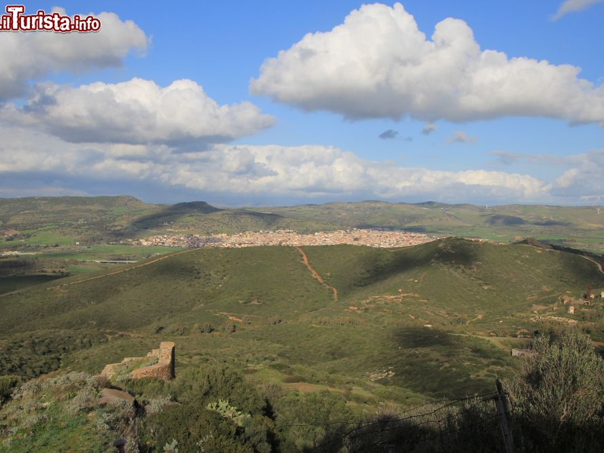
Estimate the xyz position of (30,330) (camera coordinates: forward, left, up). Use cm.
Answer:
(6460, 4442, -1701)

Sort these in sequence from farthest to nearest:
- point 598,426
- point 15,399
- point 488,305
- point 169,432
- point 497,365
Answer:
1. point 488,305
2. point 497,365
3. point 15,399
4. point 169,432
5. point 598,426

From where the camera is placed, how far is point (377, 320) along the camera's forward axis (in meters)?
56.9

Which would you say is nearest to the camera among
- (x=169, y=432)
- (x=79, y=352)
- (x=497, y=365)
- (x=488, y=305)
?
(x=169, y=432)

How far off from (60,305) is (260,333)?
44.0 meters

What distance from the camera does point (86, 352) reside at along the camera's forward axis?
45.8 metres

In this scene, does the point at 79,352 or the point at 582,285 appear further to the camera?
the point at 582,285

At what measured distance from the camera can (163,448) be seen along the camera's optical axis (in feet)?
41.3

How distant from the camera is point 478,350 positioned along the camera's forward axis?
36613mm

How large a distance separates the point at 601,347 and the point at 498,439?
28374mm

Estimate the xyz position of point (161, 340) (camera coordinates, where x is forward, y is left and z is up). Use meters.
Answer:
(52.39, 18.61, -15.14)

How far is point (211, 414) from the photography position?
1524 cm

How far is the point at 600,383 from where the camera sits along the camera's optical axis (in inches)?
517

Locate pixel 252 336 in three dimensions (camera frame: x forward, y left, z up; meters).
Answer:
(58.01, 7.33, -16.16)

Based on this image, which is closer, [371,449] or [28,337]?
[371,449]

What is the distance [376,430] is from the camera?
1478cm

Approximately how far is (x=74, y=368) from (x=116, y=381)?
2330 cm

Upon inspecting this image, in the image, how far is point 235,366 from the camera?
34.9m

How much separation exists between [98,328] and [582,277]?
293 ft

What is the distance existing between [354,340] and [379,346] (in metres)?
4.14

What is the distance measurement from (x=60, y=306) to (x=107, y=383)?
7004cm

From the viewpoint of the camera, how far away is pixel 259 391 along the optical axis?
22.4 meters

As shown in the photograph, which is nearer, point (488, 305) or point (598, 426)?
point (598, 426)
